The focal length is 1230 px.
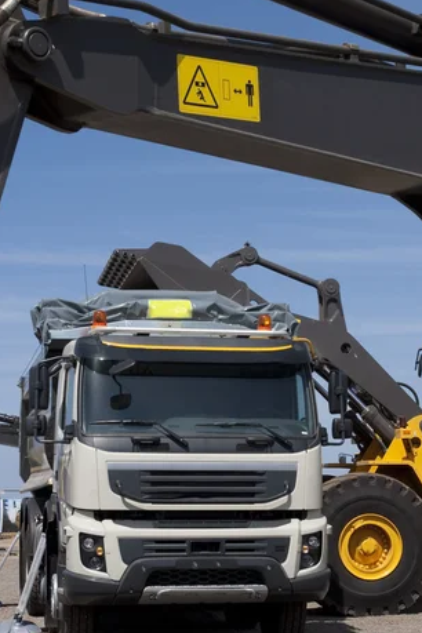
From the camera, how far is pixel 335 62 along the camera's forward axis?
30.6 ft

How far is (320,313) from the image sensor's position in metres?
16.0

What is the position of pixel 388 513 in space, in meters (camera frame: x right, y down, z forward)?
(1.95, 2.17, 13.51)

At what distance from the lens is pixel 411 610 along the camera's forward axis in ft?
45.9

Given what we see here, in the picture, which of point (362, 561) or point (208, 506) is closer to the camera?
point (208, 506)

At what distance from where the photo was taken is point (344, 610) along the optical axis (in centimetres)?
1324

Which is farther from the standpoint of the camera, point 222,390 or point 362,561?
point 362,561

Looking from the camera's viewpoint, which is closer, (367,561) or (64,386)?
(64,386)

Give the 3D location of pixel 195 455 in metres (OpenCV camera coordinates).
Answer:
(-0.13, 1.14, 10.06)

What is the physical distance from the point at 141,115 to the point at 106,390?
2746mm

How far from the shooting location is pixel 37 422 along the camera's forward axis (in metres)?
10.8

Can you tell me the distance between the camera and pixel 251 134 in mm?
8809

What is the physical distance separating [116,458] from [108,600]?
1130 mm

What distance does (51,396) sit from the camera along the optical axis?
11.4m

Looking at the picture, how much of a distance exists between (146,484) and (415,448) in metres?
5.21

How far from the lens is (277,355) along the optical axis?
10.6m

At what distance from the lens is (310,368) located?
10788 mm

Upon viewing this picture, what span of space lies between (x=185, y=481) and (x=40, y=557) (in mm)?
2168

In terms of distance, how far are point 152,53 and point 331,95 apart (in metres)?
1.50

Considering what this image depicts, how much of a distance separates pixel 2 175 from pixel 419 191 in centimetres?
372

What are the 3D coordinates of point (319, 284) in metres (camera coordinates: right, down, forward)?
(1.41, -0.41, 16.03)
